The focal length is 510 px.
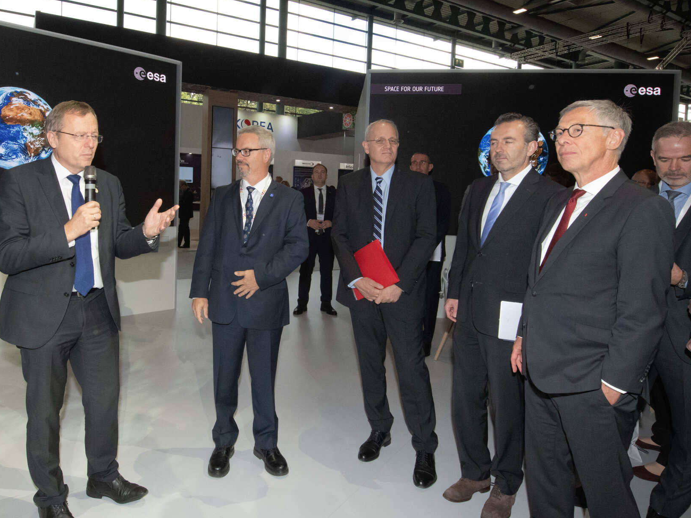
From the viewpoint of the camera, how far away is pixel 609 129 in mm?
1727

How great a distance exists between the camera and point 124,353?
15.0 feet

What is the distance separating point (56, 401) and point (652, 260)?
91.2 inches

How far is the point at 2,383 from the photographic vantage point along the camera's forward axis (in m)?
3.75

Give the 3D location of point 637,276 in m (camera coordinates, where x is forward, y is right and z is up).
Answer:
(1.58, 0.90, -0.05)

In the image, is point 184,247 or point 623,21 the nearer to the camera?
point 184,247

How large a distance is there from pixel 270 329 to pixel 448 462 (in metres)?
1.28

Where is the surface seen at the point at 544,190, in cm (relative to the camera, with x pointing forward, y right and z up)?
(226, 87, 30)

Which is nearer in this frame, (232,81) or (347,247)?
(347,247)

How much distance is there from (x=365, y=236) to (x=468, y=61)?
63.0 ft

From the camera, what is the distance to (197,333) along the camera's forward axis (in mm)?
5314

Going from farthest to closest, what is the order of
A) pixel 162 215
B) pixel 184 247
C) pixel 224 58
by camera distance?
pixel 184 247 → pixel 224 58 → pixel 162 215

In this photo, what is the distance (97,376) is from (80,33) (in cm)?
691

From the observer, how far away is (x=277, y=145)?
19228 millimetres

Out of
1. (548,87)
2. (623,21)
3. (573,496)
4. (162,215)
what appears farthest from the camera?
(623,21)

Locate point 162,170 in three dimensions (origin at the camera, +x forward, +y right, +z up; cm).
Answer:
(593, -212, 102)

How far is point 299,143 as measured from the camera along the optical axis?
68.2 ft

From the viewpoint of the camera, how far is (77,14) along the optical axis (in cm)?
1386

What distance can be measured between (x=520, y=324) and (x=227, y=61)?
337 inches

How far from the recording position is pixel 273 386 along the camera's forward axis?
9.06ft

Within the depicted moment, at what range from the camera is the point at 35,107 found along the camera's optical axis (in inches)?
189

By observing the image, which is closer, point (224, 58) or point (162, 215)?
point (162, 215)

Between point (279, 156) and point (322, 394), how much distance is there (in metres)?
10.8
